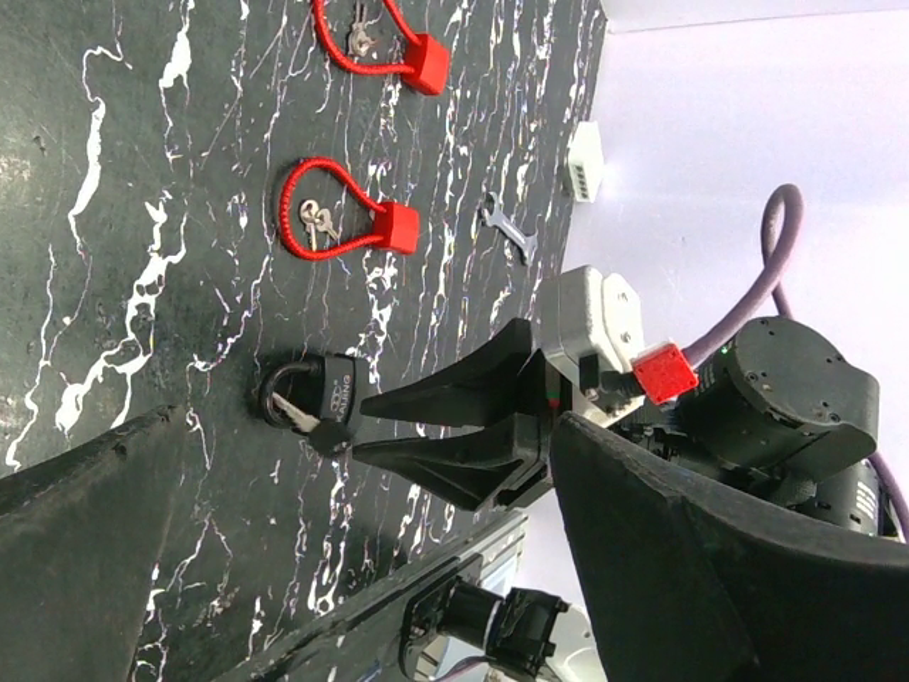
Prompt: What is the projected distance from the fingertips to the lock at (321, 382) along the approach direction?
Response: 15 cm more.

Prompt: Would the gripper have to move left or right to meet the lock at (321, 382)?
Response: Left!

